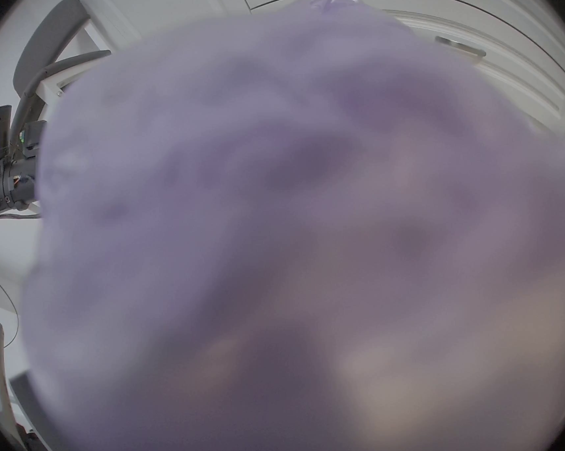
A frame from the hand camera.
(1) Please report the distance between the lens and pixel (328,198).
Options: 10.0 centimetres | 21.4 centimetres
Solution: 10.0 centimetres
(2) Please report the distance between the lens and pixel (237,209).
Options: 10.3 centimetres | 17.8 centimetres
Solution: 10.3 centimetres
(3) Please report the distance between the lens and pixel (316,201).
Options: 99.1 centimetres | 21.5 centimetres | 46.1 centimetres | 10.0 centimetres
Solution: 10.0 centimetres
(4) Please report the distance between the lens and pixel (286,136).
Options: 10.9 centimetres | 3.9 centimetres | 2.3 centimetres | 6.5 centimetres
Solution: 10.9 centimetres
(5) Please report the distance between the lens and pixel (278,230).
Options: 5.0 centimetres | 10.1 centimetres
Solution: 10.1 centimetres
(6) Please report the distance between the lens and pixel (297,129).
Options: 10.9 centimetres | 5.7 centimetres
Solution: 10.9 centimetres
